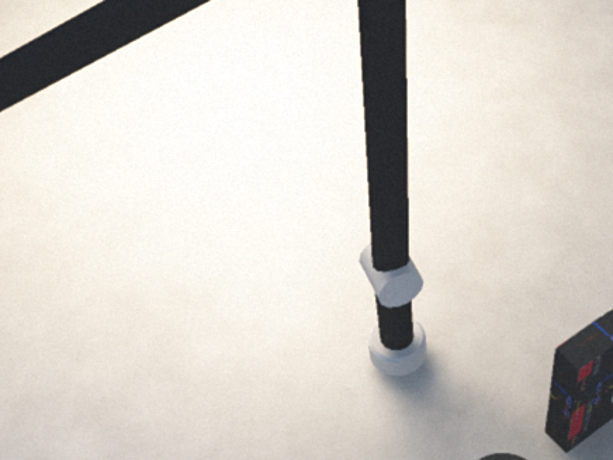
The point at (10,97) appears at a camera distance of 89.1 cm.
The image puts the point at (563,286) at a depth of 123.2 cm.
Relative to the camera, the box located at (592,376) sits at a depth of 98.5 cm.
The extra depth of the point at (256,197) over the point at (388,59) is 55.2 cm.
